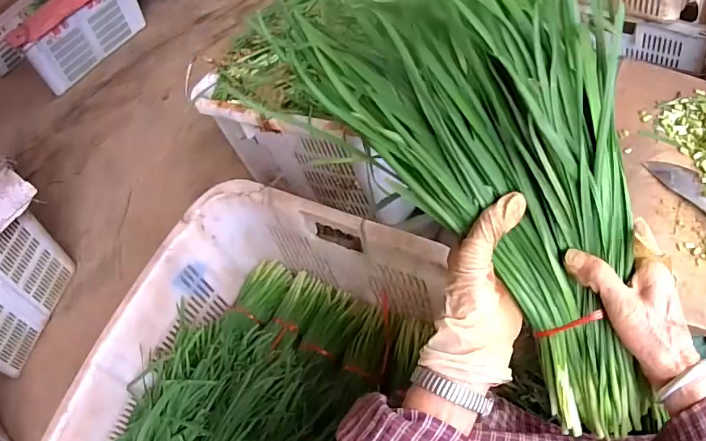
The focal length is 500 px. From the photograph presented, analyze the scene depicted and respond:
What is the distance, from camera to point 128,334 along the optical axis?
0.675 meters

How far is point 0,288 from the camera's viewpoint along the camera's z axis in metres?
1.021

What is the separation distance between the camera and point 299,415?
60.2 cm

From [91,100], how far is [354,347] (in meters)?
1.785

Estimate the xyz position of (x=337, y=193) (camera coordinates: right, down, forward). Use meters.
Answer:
(-0.031, -0.051, 0.961)

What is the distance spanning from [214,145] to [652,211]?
1.268m

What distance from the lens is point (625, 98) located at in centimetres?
61.5

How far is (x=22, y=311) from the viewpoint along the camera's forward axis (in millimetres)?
1098

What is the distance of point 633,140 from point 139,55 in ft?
7.085

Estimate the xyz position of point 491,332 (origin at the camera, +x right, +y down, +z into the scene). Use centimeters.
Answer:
(9.7, 8.0, 33.9)

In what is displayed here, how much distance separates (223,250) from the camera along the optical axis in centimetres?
80.0

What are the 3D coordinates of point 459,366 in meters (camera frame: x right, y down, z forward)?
(0.072, 0.102, 0.332)

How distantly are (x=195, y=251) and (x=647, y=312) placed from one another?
2.149 feet

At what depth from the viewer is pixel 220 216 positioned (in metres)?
0.775

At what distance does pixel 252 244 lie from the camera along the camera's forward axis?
83.3 cm

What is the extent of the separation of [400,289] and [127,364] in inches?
16.99

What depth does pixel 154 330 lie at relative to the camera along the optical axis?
715 millimetres

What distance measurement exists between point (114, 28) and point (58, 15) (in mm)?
352
